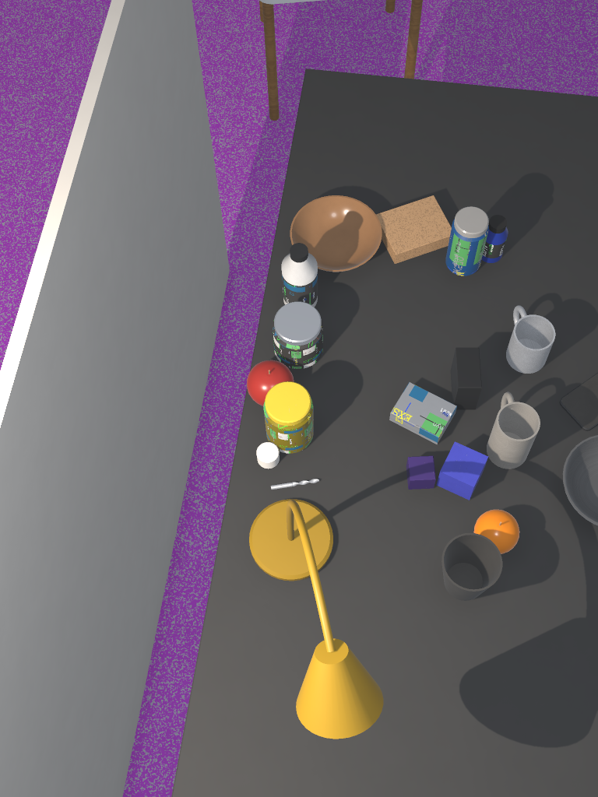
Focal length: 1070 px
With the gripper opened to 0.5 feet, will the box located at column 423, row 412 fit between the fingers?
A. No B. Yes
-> B
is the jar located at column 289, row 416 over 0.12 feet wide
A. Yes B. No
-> A
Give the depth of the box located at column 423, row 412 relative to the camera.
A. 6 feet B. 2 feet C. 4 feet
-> A
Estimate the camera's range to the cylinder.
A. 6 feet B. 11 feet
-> A
